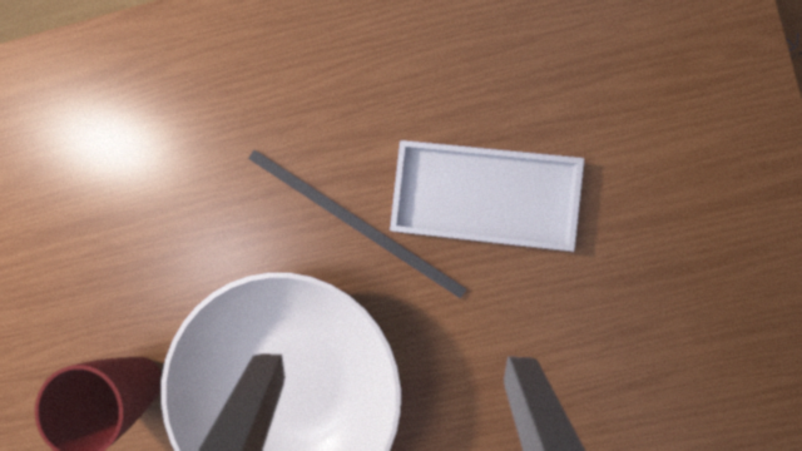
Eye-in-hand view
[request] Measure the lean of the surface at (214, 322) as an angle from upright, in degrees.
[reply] Approx. 38 deg.
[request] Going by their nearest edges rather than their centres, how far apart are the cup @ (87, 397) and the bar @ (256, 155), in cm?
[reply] Approx. 16 centimeters.
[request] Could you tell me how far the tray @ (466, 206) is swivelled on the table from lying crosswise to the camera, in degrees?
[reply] Approx. 6 deg.
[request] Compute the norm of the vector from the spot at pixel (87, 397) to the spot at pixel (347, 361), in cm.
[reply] Approx. 19 centimeters.
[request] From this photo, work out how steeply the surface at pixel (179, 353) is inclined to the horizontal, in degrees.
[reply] Approx. 63 deg.
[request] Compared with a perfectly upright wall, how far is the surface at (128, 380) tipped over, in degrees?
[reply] Approx. 9 deg.
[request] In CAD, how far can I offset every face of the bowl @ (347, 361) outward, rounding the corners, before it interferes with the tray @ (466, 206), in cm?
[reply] Approx. 6 centimeters.
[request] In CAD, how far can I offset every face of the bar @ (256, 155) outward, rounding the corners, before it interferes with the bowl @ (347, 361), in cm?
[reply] Approx. 5 centimeters.
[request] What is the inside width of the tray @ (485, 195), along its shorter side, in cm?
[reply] Approx. 6 centimeters.
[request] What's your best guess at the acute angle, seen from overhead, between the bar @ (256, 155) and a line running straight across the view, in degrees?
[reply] Approx. 33 deg.
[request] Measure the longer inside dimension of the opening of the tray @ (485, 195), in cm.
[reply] Approx. 12 centimeters.
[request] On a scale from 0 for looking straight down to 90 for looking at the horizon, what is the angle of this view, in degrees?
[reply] Approx. 4 deg.
